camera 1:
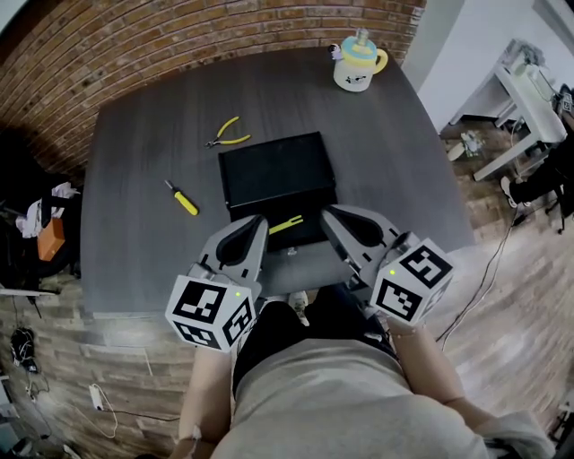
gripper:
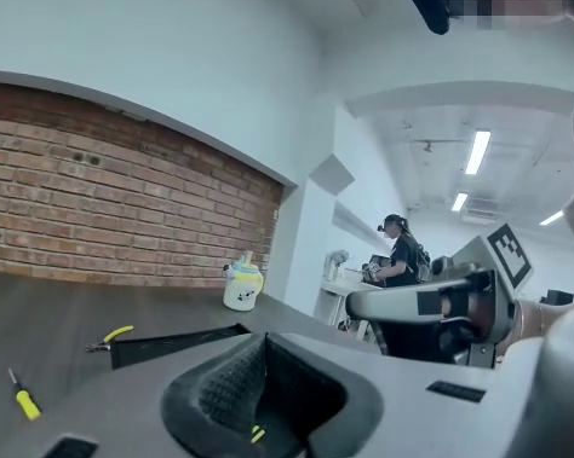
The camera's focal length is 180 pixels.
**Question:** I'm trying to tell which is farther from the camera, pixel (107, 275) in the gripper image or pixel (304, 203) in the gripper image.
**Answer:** pixel (304, 203) in the gripper image

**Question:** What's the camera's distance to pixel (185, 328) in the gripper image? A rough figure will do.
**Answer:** 38 cm

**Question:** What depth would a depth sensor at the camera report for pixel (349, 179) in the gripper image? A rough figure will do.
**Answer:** 133 cm

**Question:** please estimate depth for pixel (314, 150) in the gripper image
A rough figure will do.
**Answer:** 115 cm

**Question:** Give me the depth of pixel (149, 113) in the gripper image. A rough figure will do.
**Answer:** 53 cm

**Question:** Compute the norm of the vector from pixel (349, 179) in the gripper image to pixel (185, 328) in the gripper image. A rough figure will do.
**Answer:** 134 cm

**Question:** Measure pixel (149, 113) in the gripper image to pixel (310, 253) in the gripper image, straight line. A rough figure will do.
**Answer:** 116 cm

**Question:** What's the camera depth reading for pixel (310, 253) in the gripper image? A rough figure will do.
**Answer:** 124 cm

